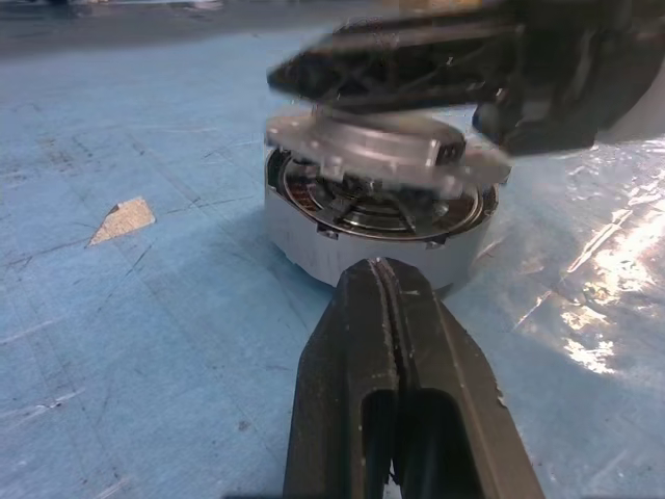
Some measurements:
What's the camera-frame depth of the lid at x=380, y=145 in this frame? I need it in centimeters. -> 12.0 cm
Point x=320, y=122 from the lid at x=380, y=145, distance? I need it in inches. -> 1.0 in
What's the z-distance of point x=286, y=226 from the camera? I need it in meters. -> 0.148 m
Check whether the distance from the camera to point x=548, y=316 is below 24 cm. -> yes
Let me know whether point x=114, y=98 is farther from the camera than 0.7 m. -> no
